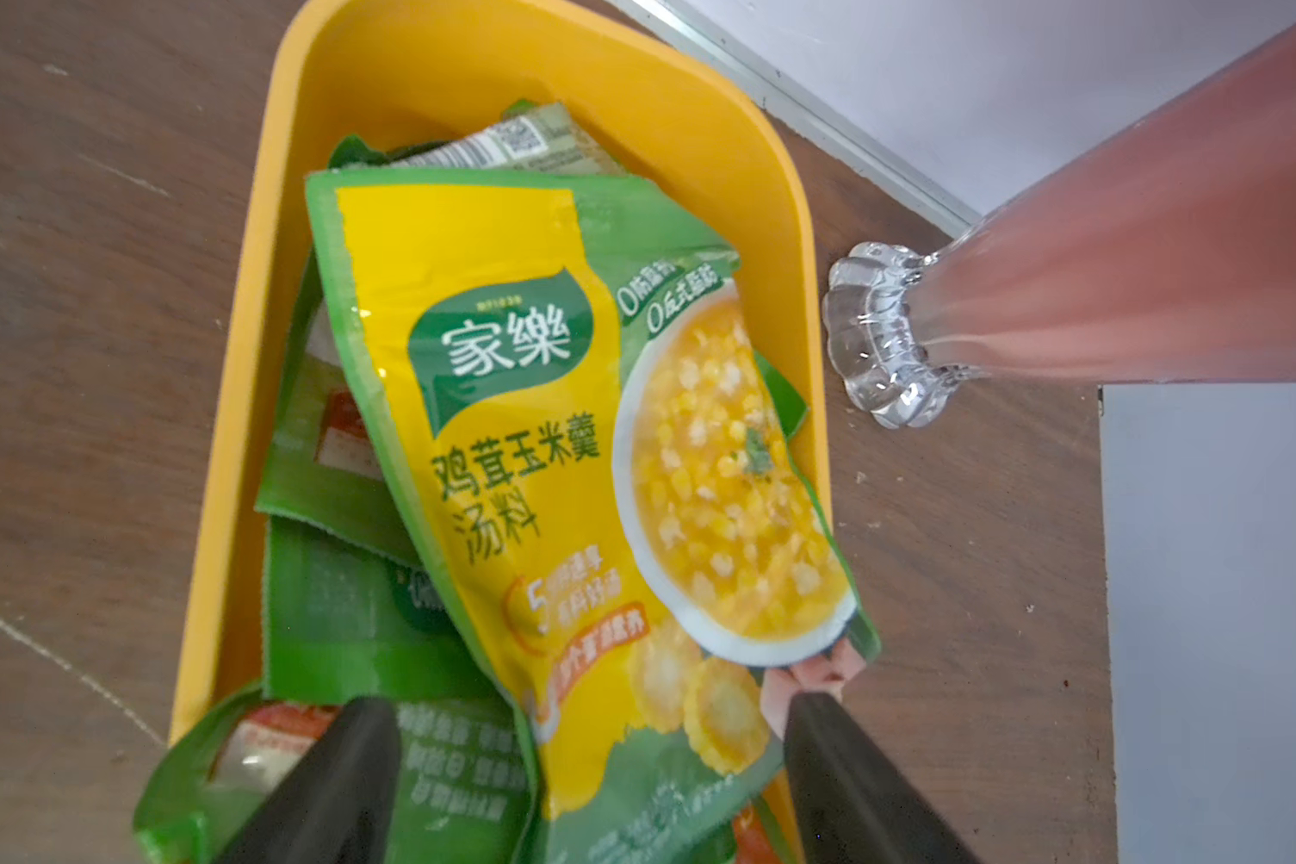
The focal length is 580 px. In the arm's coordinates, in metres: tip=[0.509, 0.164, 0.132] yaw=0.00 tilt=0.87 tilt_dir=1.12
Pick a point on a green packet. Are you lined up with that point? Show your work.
Green packet: pixel (625, 547)
Going straight down, the gripper lands at: (510, 681)
Gap right in the image ~ 0.027 m
Gap up in the image ~ 0.025 m
Image right, in the arm's axes = (cos(yaw), sin(yaw)) = (cos(0.00), sin(0.00)) = (1.000, 0.000)
Image up, in the arm's axes = (-sin(yaw), cos(yaw)) = (0.000, 1.000)
Move = gap right * image right + gap up * image up = 0.027 * (1.000, 0.000) + 0.025 * (0.000, 1.000) = (0.027, 0.025) m
Target = tip + move = (0.509, 0.164) + (0.027, 0.025) = (0.536, 0.189) m
Length of the move = sqrt(0.027**2 + 0.025**2) = 0.037 m
Lined up (within 0.02 m)? 0.037 >= 0.02, so no
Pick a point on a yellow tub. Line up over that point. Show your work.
Yellow tub: pixel (424, 41)
Going straight down, the gripper lands at: (510, 681)
Gap right in the image ~ -0.025 m
Gap up in the image ~ 0.157 m
Image right, in the arm's axes = (cos(yaw), sin(yaw)) = (cos(0.00), sin(0.00)) = (1.000, 0.000)
Image up, in the arm's axes = (-sin(yaw), cos(yaw)) = (0.000, 1.000)
Move = gap right * image right + gap up * image up = -0.025 * (1.000, 0.000) + 0.157 * (0.000, 1.000) = (-0.025, 0.157) m
Target = tip + move = (0.509, 0.164) + (-0.025, 0.157) = (0.484, 0.321) m
Length of the move = sqrt((-0.025)**2 + 0.157**2) = 0.159 m
Lined up before moving (within 0.02 m)? 0.159 >= 0.02, so no
